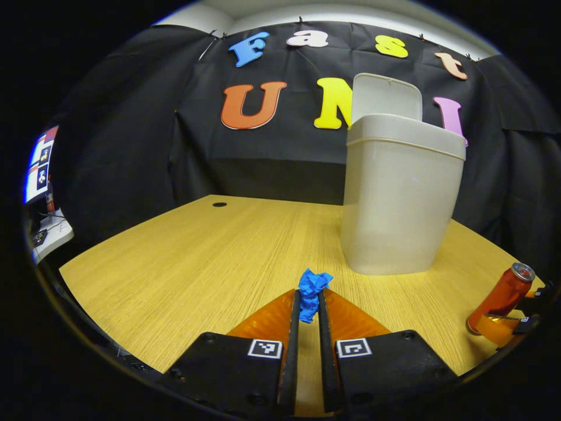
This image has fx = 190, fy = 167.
Looking through the camera, the crumpled paper near (311, 287) is about 0.13 m away.
The bin near (401, 199) has a depth from the camera of 0.22 m.
Relative to the camera, the desktop near (201, 263) sits at a depth of 0.30 m.
From the camera's viewpoint, the closer of the point at (201, 303) and the point at (272, 147) is the point at (201, 303).
The camera sees the point at (180, 317) at a depth of 0.18 m.
